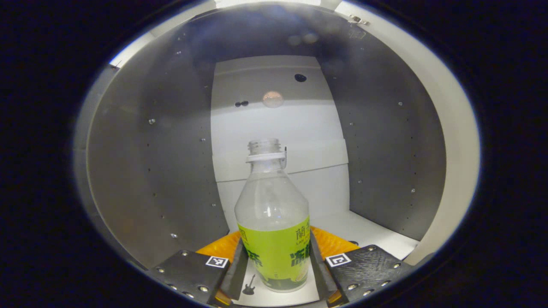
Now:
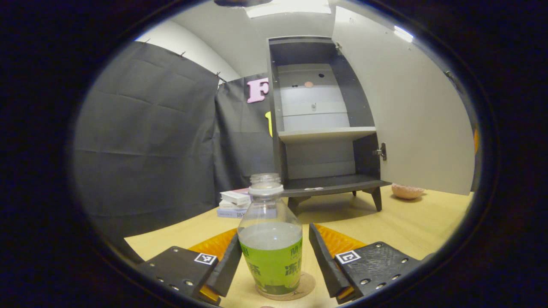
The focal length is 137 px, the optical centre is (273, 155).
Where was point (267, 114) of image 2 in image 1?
hidden
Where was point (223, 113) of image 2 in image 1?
hidden
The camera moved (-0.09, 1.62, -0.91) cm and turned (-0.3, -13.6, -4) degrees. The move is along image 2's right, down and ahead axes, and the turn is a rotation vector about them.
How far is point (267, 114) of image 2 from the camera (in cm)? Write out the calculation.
In image 1: hidden, so can't triangulate
Depth ≈ 112.8 cm
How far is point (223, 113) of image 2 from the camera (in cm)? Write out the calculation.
In image 1: hidden, so can't triangulate
Depth ≈ 117.5 cm
